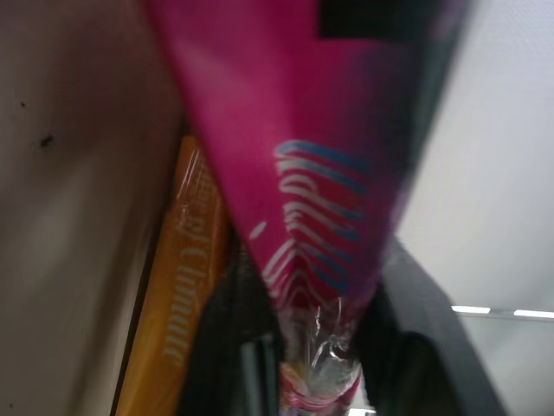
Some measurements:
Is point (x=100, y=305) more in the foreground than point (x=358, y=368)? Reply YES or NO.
NO.

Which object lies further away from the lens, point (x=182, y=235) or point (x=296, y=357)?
Point (x=182, y=235).

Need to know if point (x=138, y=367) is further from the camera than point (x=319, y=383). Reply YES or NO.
YES.

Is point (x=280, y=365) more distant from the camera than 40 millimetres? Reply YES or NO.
YES.

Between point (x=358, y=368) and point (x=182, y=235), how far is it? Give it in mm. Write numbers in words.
Sixty-two millimetres.

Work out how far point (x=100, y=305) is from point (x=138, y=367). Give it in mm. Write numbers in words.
Twenty-two millimetres.

